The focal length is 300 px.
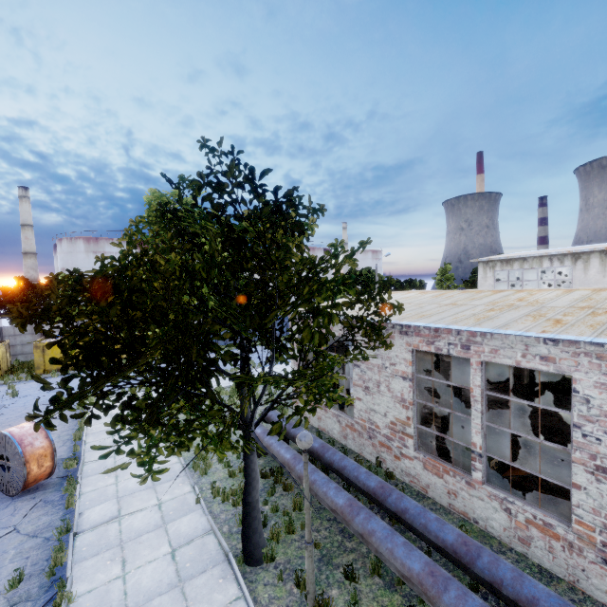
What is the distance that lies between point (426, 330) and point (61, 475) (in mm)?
13134

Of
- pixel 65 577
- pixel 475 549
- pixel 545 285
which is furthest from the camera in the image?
pixel 545 285

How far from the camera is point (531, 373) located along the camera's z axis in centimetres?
1484

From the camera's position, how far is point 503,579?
16.6 ft

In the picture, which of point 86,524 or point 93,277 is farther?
point 86,524

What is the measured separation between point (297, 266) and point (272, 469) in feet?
26.3

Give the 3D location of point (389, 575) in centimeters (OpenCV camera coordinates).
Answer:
(183, 581, 649)

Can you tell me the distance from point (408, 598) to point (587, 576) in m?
3.51

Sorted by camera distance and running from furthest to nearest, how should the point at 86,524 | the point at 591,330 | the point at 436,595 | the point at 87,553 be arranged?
the point at 86,524, the point at 87,553, the point at 591,330, the point at 436,595

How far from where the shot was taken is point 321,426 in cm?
1306

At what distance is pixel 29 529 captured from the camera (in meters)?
8.20

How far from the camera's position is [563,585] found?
6.11 metres

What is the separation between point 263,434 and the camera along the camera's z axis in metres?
10.4

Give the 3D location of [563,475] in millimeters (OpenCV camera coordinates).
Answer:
(8002, 5291, 9328)

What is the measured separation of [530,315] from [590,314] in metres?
1.12

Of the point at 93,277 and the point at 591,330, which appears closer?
the point at 93,277

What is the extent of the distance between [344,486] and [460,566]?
13.9ft

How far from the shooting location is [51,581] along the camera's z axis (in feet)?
21.7

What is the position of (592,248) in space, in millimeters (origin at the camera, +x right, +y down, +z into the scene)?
(20830, -4002, 21891)

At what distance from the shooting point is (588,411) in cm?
574

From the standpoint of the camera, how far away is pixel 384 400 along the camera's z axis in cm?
999

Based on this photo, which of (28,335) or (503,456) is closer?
(503,456)

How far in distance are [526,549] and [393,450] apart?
3.77 metres
